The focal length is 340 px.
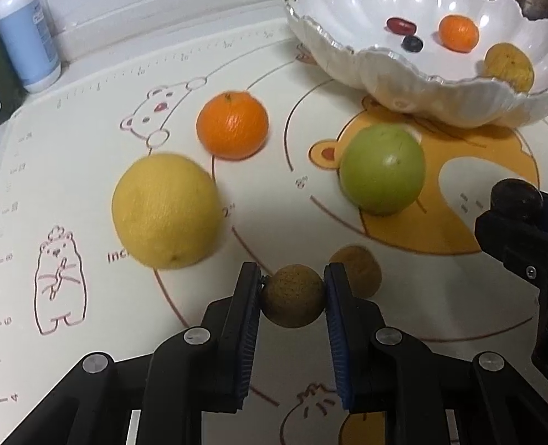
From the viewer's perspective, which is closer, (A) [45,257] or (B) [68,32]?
(A) [45,257]

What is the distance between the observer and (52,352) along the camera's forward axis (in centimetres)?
14.8

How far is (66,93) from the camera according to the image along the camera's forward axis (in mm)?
307

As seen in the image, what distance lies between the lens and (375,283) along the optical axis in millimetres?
147

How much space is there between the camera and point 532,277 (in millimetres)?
92

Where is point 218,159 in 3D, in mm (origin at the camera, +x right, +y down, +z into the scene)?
(-37, -42, 224)

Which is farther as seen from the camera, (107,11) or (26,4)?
(107,11)

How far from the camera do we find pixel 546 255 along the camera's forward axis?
8.8 centimetres

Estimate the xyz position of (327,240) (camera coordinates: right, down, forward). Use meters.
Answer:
(0.029, 0.010, 0.181)

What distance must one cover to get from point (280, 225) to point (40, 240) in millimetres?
163

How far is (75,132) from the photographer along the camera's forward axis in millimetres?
260

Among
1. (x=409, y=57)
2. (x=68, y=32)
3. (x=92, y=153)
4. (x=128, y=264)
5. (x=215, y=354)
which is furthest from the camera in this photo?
(x=68, y=32)

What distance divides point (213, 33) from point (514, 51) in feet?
1.08

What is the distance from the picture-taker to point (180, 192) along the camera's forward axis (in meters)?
0.14

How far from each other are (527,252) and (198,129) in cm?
19.0

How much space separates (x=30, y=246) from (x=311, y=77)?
0.26m

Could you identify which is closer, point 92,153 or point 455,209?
point 455,209

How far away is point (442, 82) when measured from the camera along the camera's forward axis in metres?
0.16

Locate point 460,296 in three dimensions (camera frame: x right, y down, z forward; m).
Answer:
(0.094, 0.040, 0.153)

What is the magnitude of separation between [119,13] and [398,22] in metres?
0.35

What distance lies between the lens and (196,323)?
0.519 ft

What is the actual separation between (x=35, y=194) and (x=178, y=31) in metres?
0.28

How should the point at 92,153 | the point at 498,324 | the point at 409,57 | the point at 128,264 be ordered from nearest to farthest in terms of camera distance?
the point at 498,324, the point at 128,264, the point at 92,153, the point at 409,57
